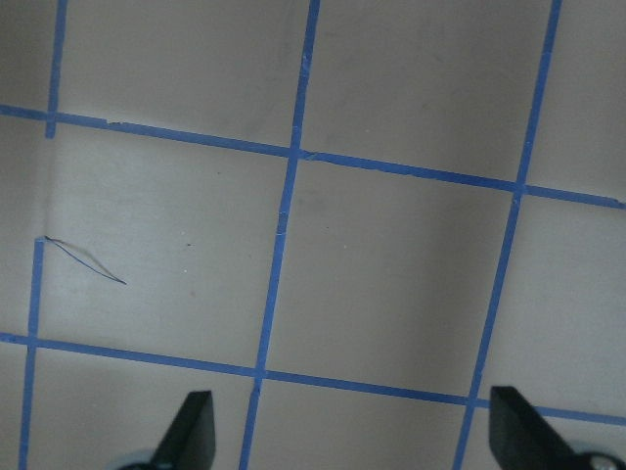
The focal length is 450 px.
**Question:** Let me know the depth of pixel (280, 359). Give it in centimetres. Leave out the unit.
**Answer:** 49.5

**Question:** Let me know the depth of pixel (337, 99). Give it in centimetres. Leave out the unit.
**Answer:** 45.9

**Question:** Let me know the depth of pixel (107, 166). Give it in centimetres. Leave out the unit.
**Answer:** 46.3

